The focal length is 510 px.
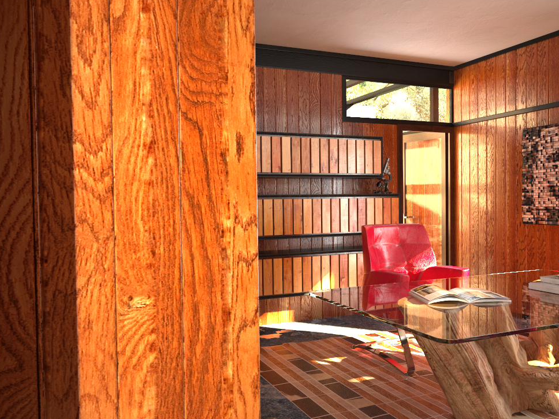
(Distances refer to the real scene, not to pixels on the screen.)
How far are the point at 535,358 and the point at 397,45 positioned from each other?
304 cm

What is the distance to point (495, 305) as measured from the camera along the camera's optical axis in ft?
8.01

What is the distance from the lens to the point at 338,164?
15.4ft

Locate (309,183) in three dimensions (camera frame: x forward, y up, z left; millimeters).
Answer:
(4900, 246, -285)

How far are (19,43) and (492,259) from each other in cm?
504

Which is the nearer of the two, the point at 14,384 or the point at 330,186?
the point at 14,384

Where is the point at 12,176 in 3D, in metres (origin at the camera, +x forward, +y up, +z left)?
(0.84, 0.05, 0.44)

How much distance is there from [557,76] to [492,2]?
1137 millimetres

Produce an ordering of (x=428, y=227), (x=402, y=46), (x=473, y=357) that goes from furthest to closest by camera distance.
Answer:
1. (x=428, y=227)
2. (x=402, y=46)
3. (x=473, y=357)

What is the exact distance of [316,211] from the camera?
4574 mm

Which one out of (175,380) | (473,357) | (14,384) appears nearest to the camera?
(14,384)

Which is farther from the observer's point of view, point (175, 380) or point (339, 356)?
point (339, 356)

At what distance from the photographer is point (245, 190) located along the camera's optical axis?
3.28ft

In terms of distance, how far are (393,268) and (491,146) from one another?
1.99 m

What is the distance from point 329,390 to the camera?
308 centimetres

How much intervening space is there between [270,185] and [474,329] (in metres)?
2.95

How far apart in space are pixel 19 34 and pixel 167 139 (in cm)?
29

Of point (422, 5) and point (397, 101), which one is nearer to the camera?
point (422, 5)

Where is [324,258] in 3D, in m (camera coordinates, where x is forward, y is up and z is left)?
(4.61, -0.44, -0.40)

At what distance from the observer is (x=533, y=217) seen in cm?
459

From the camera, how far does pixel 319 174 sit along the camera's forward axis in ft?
15.1

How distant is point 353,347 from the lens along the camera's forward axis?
390 cm

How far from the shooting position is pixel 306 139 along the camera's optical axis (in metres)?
4.53
